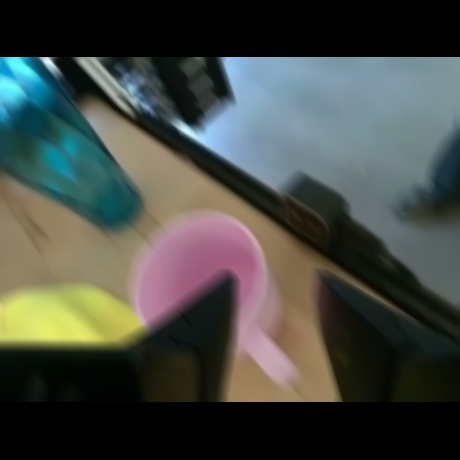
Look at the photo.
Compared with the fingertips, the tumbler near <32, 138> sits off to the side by 17.8 cm to the left.
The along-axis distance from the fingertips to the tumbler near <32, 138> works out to 14.9 cm.
